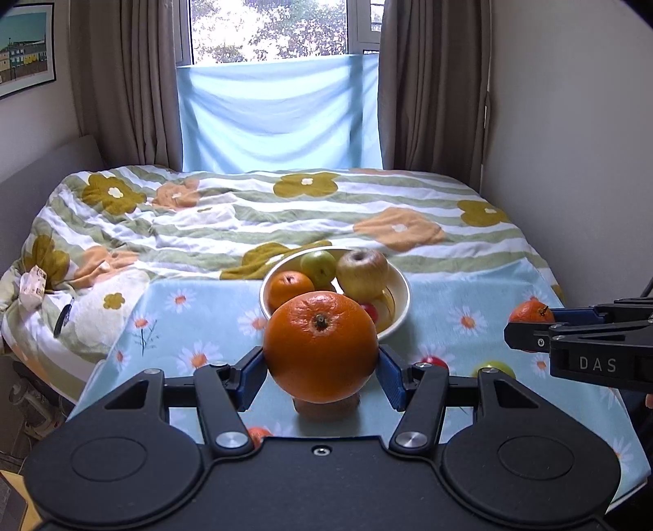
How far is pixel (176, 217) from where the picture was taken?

107.4cm

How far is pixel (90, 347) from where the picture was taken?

60.5cm

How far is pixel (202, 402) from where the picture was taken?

7.8cm

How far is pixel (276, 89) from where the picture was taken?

137.6cm

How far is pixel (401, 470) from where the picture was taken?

5.2cm

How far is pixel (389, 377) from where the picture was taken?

11.8cm

